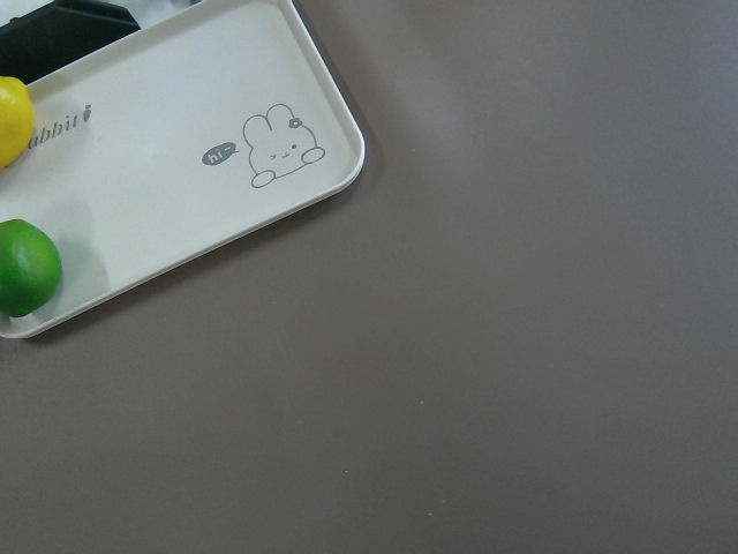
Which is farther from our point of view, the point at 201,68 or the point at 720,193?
the point at 201,68

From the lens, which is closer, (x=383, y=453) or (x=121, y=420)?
(x=383, y=453)

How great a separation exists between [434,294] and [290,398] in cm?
11.5

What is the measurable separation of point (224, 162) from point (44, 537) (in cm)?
28.1

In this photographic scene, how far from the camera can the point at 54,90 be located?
18.01 inches

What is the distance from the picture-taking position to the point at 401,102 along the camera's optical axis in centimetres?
40.2

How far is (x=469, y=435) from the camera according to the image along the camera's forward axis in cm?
32.1

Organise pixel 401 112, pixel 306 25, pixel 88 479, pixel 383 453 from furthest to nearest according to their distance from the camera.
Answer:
pixel 306 25 > pixel 401 112 > pixel 88 479 > pixel 383 453

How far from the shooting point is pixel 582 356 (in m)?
0.325

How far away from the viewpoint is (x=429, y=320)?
13.65 inches

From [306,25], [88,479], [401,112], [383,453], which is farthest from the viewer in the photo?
[306,25]

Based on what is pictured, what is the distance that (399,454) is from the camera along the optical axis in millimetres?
324

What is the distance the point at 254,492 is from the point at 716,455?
0.880ft

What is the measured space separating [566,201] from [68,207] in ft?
1.218

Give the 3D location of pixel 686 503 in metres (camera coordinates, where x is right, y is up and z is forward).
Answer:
(0.174, -0.122, 0.292)

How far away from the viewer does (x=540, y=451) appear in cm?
31.2

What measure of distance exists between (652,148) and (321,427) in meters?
0.286

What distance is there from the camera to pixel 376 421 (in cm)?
33.2

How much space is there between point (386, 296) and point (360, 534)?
14.6cm

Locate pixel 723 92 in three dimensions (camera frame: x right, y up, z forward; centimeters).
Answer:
(24.2, 12.8, 36.5)

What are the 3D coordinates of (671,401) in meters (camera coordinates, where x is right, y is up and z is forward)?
(0.175, -0.070, 0.310)

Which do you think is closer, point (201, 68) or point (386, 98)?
point (386, 98)

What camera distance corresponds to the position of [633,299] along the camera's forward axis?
33.1cm
